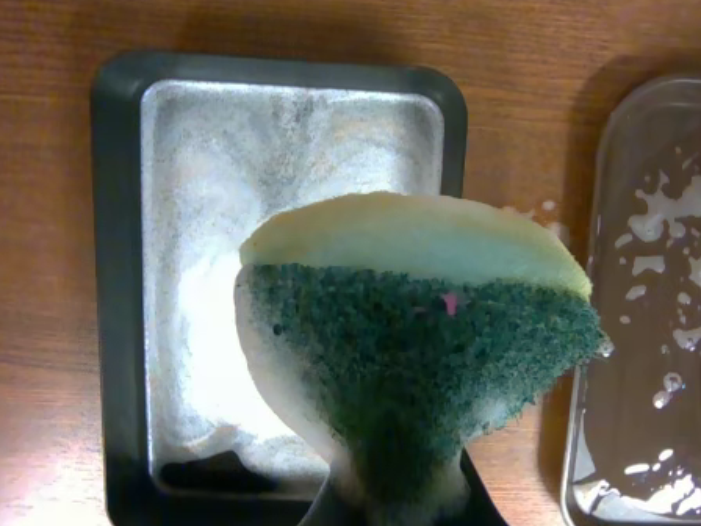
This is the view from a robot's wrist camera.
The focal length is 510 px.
From the viewpoint of this shot, is the black tray located at (118, 290) under 100 millimetres away? Reply YES or NO. -> NO.
How much distance lies between the black tray located at (118, 290) and the spot at (604, 212), point to point? -> 283 millimetres.
Could you estimate how far the spot at (46, 157) is from the camera? -> 315 millimetres.
what is distance of the spot at (232, 353) to the camera -> 320 millimetres.
In this image, is the spot at (210, 49) over 690 millimetres away from the camera? Reply YES or NO. -> NO.
